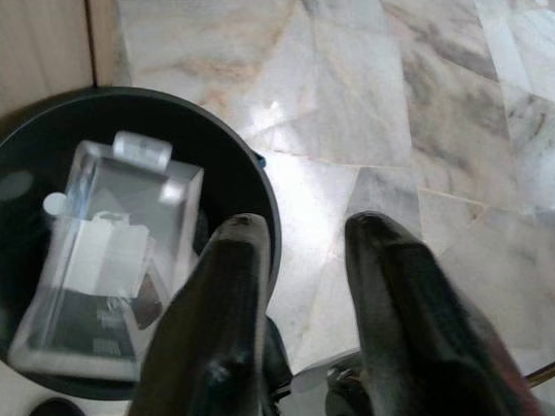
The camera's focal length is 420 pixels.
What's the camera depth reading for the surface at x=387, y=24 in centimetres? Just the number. 95.6
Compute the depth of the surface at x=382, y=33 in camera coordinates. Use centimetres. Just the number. 94.5
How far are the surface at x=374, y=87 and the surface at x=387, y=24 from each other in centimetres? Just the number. 17.5
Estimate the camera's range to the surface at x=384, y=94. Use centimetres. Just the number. 91.1
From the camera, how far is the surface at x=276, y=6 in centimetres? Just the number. 85.3
